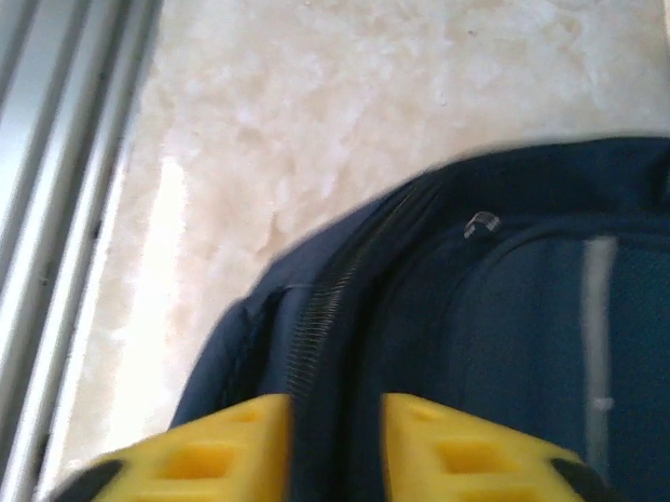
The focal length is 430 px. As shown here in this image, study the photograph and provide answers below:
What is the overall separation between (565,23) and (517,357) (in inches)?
9.43

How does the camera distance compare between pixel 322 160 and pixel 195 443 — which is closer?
pixel 195 443

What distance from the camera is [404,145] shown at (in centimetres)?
24.3

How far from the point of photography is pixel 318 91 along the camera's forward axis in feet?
0.820

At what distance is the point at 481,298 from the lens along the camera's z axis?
16.4 centimetres

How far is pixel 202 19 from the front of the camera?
0.261 metres

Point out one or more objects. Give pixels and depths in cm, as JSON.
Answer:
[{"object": "counter", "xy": [313, 111], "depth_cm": 24.6}, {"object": "rail", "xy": [43, 154], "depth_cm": 22.9}]

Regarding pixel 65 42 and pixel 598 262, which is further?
pixel 65 42

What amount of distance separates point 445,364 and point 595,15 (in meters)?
0.269

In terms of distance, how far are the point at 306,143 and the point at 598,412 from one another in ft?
0.607

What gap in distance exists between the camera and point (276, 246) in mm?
220

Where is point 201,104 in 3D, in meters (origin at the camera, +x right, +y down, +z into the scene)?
(-0.077, -0.084, 0.243)

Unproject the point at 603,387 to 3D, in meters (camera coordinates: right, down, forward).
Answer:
(0.099, 0.050, 0.154)

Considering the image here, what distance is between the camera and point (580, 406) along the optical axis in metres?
0.152

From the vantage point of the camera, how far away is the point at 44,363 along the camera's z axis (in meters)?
0.202

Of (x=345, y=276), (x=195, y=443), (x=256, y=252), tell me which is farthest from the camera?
(x=256, y=252)

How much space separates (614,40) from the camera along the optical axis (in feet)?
0.906

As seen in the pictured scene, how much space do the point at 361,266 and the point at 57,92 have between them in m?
0.219
